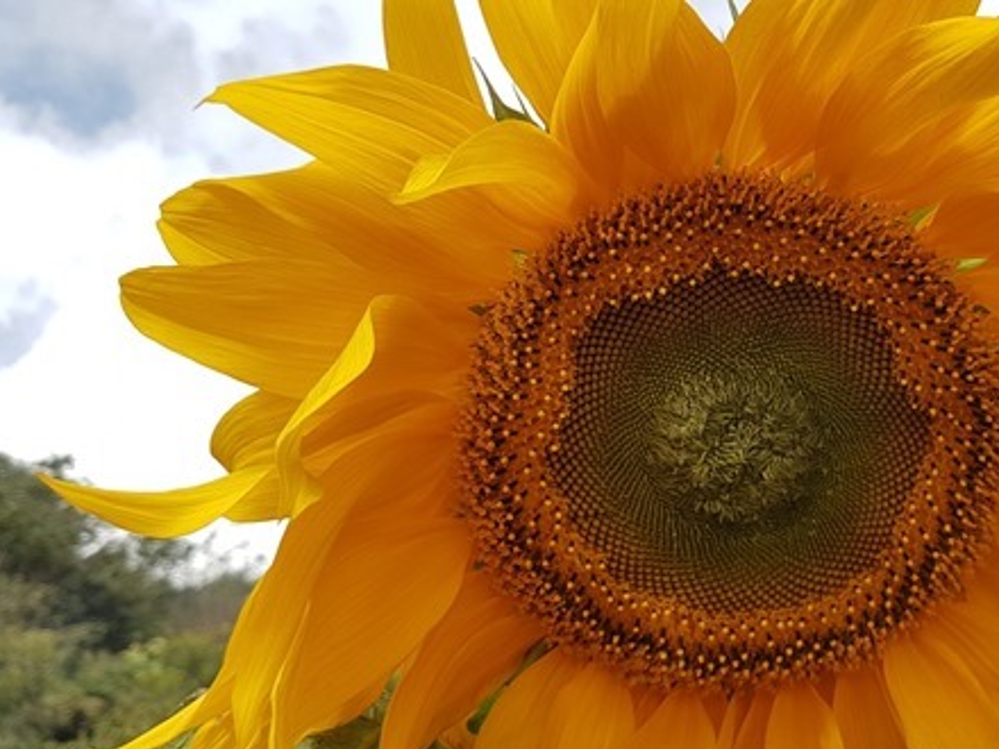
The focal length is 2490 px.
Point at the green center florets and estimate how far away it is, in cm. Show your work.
Location: (736, 443)
Edge pixels: (648, 455), (820, 432)
Size in pixels = √((820 - 648)² + (455 - 432)²) = 174 px
Actual size ≈ 4.0 cm
Depth = focal length · actual size / size in pixels = 2490 · 4.0 / 174 = 57.2 cm
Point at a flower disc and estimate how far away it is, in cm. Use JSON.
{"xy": [734, 434], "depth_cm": 56.8}
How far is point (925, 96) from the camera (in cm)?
53.4
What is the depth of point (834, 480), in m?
0.584
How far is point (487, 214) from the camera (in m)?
0.553
